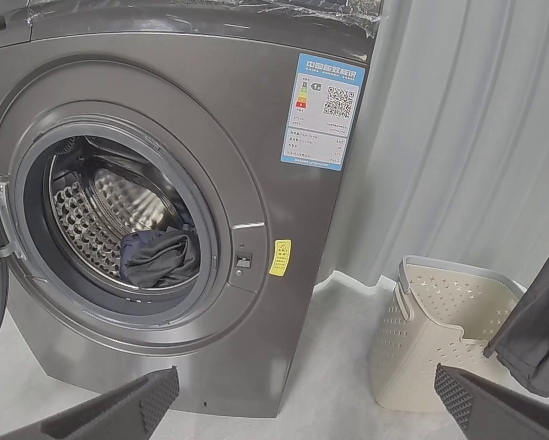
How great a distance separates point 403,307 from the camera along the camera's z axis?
22.14 inches

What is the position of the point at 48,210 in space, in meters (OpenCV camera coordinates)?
(-0.382, -0.020, 0.396)

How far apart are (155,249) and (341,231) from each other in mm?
685

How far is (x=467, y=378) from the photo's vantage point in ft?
0.222

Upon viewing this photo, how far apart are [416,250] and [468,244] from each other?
26.5 centimetres

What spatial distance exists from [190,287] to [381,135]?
2.521ft

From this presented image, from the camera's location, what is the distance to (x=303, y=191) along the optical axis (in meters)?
0.306

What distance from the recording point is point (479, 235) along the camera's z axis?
0.987 meters

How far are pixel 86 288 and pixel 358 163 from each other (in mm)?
811

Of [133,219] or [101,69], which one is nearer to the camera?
[101,69]

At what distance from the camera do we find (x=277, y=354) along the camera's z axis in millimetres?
435

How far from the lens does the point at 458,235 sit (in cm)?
99.1

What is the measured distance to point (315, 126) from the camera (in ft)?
0.897

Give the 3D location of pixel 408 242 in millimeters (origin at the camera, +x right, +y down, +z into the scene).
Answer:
(531, 84, 1011)

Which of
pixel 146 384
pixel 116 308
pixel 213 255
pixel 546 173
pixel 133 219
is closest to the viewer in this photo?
pixel 146 384

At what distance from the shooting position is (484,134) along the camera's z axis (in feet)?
2.640

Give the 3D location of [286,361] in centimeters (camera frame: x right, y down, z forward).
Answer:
(1.8, 24.6, 44.5)

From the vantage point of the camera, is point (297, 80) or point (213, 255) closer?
point (297, 80)

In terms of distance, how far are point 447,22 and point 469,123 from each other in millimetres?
339

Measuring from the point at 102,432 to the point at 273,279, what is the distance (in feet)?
1.022

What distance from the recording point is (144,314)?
417 millimetres

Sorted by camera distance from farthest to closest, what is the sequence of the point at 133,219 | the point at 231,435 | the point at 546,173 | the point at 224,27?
1. the point at 546,173
2. the point at 133,219
3. the point at 231,435
4. the point at 224,27

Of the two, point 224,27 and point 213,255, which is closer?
point 224,27
